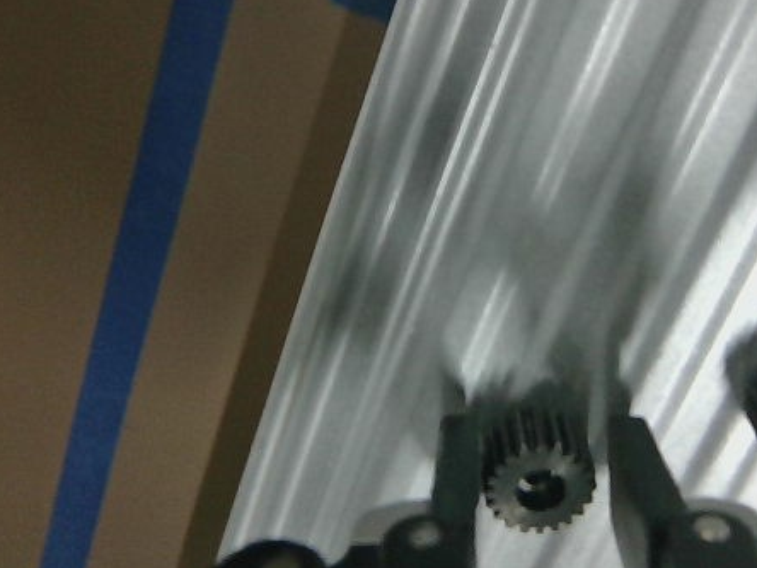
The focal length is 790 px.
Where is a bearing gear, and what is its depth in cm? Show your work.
Position in the image: (539, 469)
Edge pixels: (532, 406), (543, 530)
Apparent span = √((543 - 532)² + (530 - 406)²) = 124 px
True span ≈ 2.3 cm
Depth = focal length × true span / apparent span = 790 × 2.3 / 124 = 14.7 cm
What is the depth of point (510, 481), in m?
0.147
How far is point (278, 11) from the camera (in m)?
0.136
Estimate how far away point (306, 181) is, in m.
0.145
